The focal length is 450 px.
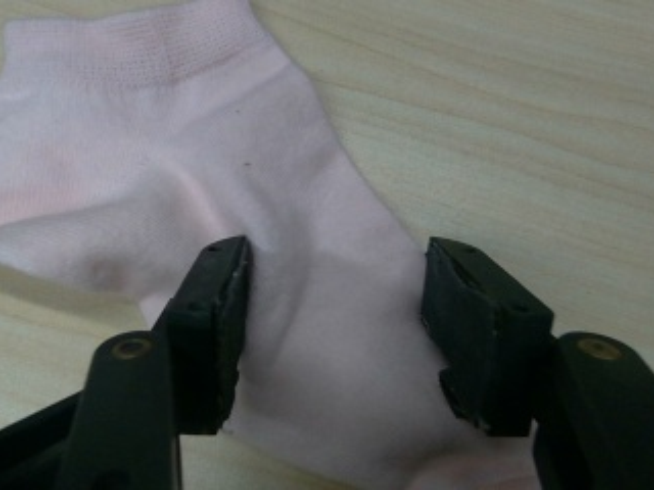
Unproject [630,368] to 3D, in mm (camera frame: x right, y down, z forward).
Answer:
(42, 17, 65)

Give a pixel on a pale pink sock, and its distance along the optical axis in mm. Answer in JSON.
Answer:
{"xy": [203, 184], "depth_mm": 109}

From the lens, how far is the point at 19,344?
0.354 ft

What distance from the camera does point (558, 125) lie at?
0.401 feet

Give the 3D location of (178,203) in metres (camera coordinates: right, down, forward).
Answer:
(-0.036, -0.010, 0.104)

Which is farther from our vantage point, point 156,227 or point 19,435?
point 156,227

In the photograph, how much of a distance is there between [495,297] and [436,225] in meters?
0.05

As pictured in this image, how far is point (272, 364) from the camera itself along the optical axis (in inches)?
4.03

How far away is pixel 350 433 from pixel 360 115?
0.266ft

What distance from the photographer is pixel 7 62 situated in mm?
117

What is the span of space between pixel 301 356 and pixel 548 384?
0.184ft

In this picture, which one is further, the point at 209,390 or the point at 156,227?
the point at 156,227

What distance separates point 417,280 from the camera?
3.84 inches

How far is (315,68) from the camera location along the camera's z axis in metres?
0.12

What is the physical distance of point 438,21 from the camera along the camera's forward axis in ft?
0.41

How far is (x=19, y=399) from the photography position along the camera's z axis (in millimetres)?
106

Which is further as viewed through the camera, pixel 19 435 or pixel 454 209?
pixel 454 209

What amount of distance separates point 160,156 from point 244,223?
34 millimetres
